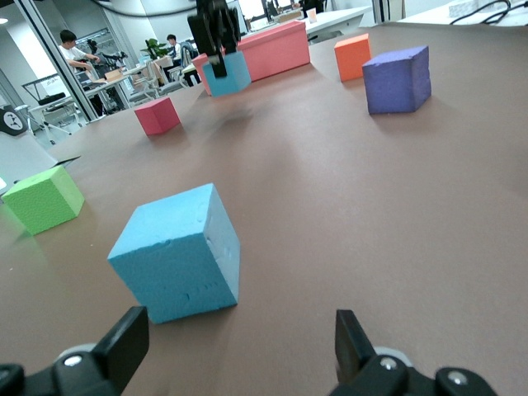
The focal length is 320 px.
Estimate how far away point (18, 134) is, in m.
0.633
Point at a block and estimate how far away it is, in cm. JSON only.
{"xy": [175, 255], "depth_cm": 18.1}
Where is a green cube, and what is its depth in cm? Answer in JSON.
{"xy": [44, 200], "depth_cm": 40.0}
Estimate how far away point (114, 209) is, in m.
0.408
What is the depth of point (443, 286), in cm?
16.9
